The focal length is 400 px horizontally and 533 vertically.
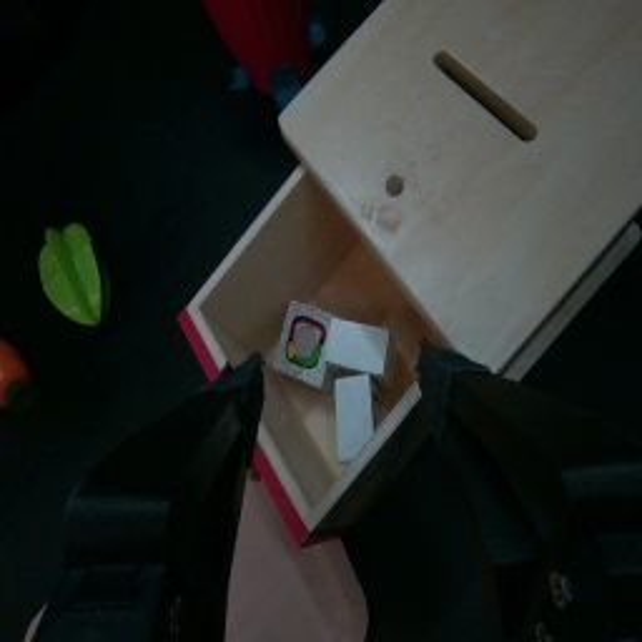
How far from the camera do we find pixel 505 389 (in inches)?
4.06

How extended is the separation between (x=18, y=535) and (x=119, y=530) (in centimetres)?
33.1

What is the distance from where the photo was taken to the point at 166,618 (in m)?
0.068

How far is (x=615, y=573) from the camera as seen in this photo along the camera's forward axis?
0.068 meters

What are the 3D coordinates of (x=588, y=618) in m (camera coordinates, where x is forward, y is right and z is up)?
(0.066, 0.045, -0.038)

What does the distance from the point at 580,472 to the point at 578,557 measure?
0.011 metres

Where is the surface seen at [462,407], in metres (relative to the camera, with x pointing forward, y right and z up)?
(0.111, 0.039, -0.019)

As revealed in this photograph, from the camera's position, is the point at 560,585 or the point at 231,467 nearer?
the point at 560,585

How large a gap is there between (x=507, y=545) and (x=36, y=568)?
0.347 m

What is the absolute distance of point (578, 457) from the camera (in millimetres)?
75

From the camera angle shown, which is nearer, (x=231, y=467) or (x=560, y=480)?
(x=560, y=480)

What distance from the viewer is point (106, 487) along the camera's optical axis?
7.3cm

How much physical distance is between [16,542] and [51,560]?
0.037m

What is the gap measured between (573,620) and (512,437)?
0.027 meters

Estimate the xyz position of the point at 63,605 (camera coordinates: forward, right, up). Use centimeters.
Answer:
(6.7, -4.4, -3.7)

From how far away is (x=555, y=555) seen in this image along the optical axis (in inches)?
2.94

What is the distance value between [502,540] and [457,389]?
3.2 cm

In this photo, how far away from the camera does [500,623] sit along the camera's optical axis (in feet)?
0.325

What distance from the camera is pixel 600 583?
0.218 feet

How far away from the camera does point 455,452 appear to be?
4.72 inches
